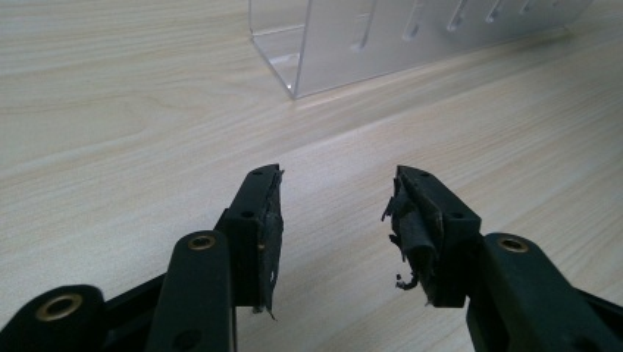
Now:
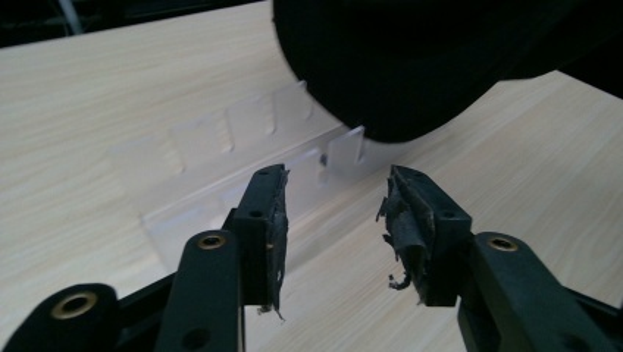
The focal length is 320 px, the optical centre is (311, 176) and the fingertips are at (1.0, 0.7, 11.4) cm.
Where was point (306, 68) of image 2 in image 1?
out of view
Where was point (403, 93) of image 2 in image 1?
out of view
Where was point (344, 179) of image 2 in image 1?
[449, 41]
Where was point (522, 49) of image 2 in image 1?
out of view
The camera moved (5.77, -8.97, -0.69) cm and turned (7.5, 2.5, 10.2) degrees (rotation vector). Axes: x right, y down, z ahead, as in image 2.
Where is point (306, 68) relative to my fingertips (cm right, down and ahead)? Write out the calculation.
Match in image 1: out of view, so can't triangulate
Estimated depth ≈ 24.0 cm
Right of the camera = (x − centre x) × depth ÷ focal length = (306 − 311) × 24.0 ÷ 320 = -0.4 cm
Down from the camera = (y − centre y) × depth ÷ focal length = (68 − 176) × 24.0 ÷ 320 = -8.1 cm
From the fingertips = (right, down, depth) − fingertips = (-0.4, -8.1, 24.0) − (1.0, 0.7, 11.4) = (-1.4, -8.8, 12.6) cm
Between the fingers? no
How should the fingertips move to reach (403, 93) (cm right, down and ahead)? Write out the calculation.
Match in image 1: out of view, so can't triangulate
Estimated depth ≈ 20.8 cm
Right of the camera = (x − centre x) × depth ÷ focal length = (403 − 311) × 20.8 ÷ 320 = 6.0 cm
Down from the camera = (y − centre y) × depth ÷ focal length = (93 − 176) × 20.8 ÷ 320 = -5.4 cm
From the fingertips = (right, down, depth) − fingertips = (6.0, -5.4, 20.8) − (1.0, 0.7, 11.4) = (5.0, -6.1, 9.4) cm
Between the fingers? no
